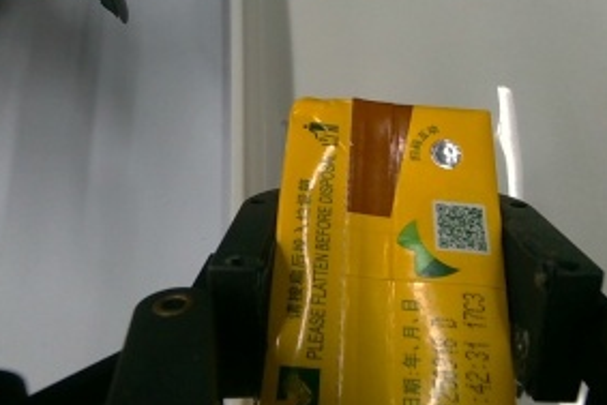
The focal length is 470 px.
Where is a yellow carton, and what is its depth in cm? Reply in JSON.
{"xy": [389, 371], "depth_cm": 6.9}
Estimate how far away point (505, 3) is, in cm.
23.7
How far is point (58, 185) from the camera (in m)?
0.225
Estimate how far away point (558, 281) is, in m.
0.066
